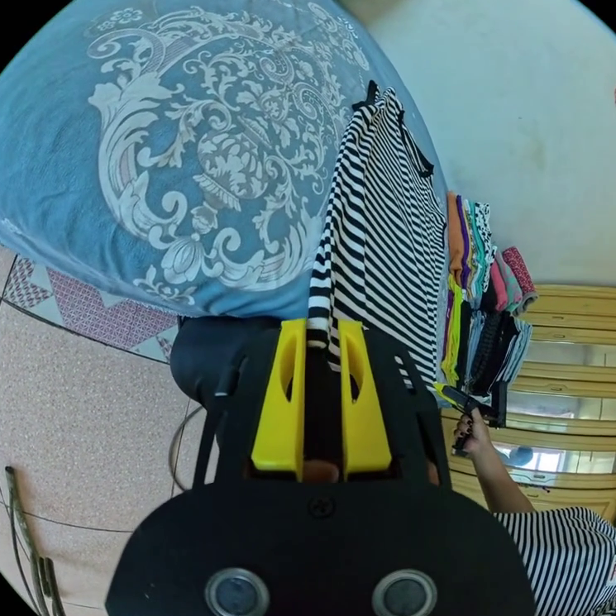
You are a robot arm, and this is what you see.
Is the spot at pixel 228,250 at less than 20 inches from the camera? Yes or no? Yes
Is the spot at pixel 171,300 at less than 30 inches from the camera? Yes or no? Yes
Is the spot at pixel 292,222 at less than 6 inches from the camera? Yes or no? No
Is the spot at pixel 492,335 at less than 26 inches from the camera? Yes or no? No
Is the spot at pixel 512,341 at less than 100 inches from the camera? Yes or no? Yes
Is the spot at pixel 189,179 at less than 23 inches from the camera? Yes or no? Yes
